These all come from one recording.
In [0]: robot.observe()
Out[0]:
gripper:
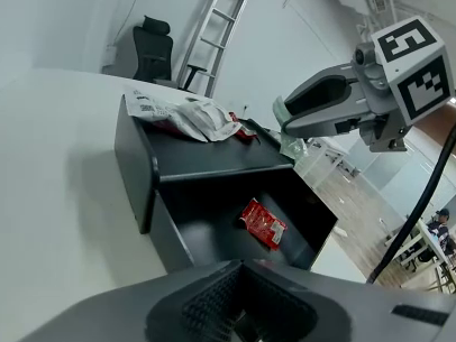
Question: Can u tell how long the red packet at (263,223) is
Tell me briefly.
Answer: Roughly 66 millimeters at its longest.

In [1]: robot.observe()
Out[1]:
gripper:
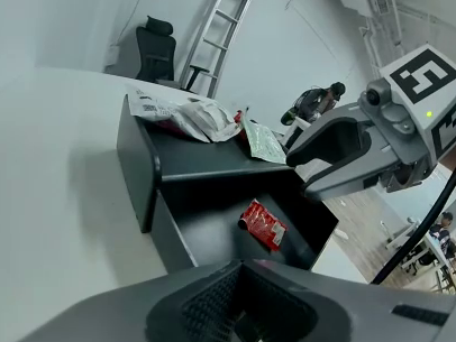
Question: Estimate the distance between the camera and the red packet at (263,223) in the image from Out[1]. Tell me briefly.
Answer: Roughly 229 millimeters from the viewpoint.

